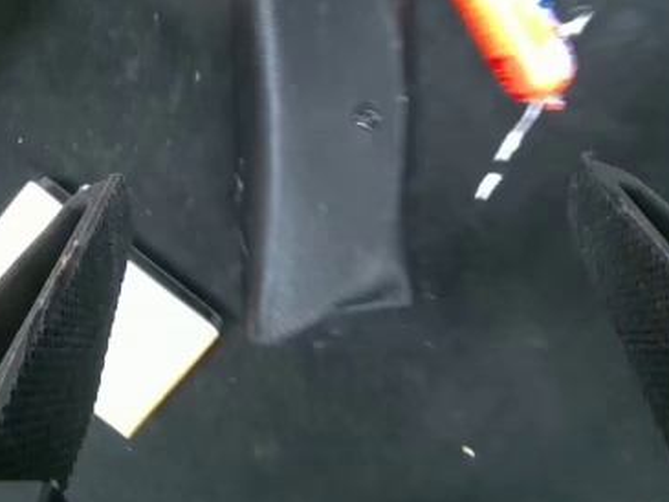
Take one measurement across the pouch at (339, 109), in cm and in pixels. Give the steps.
Actual span: about 6.3 cm
Endpoints: (238, 112), (406, 108)
Apparent span = sqrt((406 - 238)^2 + (112 - 108)^2) = 168 px
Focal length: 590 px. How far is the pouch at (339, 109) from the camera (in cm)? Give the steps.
Distance = focal length * actual span / apparent span = 590 * 6.3 / 168 = 22.1 cm
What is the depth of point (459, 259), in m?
0.26
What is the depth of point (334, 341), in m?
0.26
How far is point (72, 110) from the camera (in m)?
0.24
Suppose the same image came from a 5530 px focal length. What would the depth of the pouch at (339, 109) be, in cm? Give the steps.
Distance = focal length * actual span / apparent span = 5530 * 6.3 / 168 = 207.4 cm
